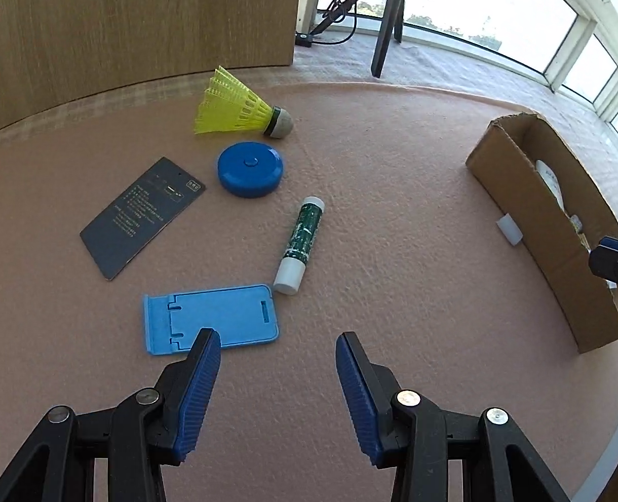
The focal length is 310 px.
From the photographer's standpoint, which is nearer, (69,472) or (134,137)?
(69,472)

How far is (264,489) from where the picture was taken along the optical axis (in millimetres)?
135

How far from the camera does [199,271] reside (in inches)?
7.44

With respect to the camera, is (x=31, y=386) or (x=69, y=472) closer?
(x=69, y=472)

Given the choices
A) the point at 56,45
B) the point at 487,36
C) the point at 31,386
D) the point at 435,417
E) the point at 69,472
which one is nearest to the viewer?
the point at 69,472

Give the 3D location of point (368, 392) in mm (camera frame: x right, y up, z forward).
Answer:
(18, -40, 82)

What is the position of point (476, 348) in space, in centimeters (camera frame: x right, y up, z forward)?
(12.8, -7.2, 20.3)

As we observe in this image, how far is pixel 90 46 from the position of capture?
21.1 centimetres

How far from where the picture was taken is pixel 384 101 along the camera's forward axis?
32.9cm

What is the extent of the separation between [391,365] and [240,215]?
145 mm

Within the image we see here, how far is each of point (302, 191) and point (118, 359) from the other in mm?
175

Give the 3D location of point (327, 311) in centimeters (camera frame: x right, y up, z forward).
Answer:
(1.2, -3.8, 19.4)

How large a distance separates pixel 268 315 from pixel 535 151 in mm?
422

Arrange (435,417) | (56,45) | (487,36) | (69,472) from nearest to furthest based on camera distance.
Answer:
1. (69,472)
2. (435,417)
3. (56,45)
4. (487,36)

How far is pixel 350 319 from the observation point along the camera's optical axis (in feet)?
0.638

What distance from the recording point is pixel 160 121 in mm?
247

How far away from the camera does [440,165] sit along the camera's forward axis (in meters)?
0.291

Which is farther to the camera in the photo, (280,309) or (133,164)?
(133,164)

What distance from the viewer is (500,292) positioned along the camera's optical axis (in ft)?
0.761

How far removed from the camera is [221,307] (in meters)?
0.177

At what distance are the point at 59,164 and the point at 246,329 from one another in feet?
0.734

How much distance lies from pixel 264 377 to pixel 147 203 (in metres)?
0.147

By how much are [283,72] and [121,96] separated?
0.187 meters
